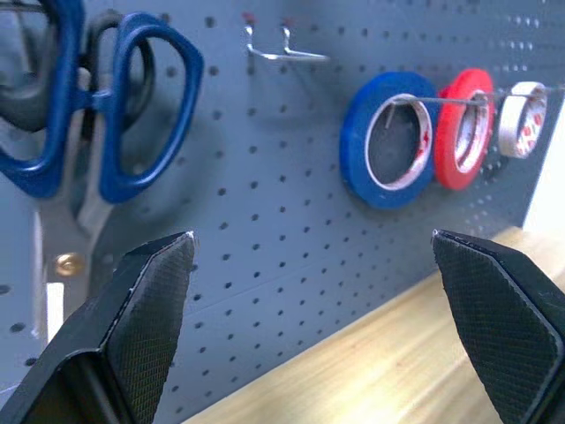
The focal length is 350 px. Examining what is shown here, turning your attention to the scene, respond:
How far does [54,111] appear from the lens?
0.406 ft

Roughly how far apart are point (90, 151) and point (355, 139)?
0.181 metres

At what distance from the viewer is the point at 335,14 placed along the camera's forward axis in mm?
225

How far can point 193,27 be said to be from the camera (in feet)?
0.587

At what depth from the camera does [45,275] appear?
6.07 inches

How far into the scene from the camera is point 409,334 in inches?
14.34

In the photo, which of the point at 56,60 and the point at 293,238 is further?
the point at 293,238

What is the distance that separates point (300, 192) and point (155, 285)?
0.639 feet

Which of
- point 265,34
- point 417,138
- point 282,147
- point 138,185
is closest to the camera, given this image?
point 138,185

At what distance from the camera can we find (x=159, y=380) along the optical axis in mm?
76

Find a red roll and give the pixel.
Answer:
(463,127)

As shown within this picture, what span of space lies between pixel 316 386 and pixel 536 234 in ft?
1.461

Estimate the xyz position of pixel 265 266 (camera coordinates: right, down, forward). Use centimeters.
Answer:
(-1.3, 4.0, 26.9)

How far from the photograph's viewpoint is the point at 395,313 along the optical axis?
1.289ft

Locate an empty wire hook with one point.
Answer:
[286,56]

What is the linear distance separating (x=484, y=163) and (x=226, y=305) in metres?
0.358

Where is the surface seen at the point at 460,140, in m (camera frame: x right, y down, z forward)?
(0.183, -0.076, 0.357)

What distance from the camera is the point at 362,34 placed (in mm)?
245

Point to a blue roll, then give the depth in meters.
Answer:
(394,140), 0.306 meters
